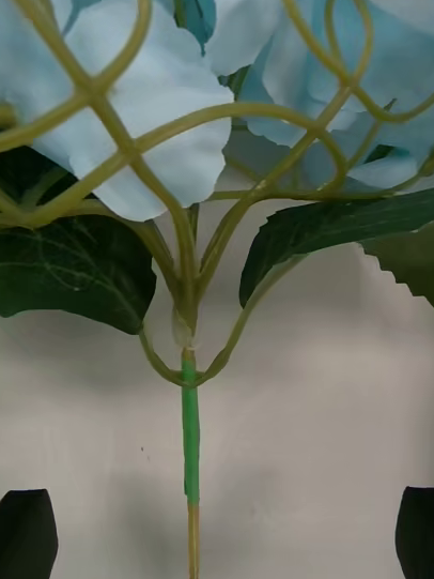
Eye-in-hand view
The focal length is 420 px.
What's the length of the vector from the surface at [370, 333] to the surface at [310, 461]? The real-world distance between the surface at [370, 333] and the surface at [310, 461] is approximately 4.8 centimetres.
How far off is the surface at [344, 470] from the surface at [341, 371]? A straight line from the surface at [341, 371] to the surface at [344, 470] would be 3.5 centimetres long.
The surface at [344, 470]: less than 7 centimetres from camera? no
Between the surface at [210, 454] and the surface at [79, 542], how far is it? A string stretched from the surface at [79, 542] to the surface at [210, 454] would measure 5.2 centimetres.
The surface at [210, 454] is how far from the camera? The depth of the surface at [210, 454] is 13.8 centimetres.
Tell me the distance from the camera to the surface at [310, 461]. Along the camera's viewing axis, the surface at [310, 461] is 14.2 centimetres out.
How far is the surface at [370, 333] from me, looking through this camera? From the viewpoint of this photo, the surface at [370, 333] is 13.9 centimetres away.
Checking: how far is the surface at [79, 542] from my camera right now? The camera sees the surface at [79, 542] at a depth of 13.7 centimetres.
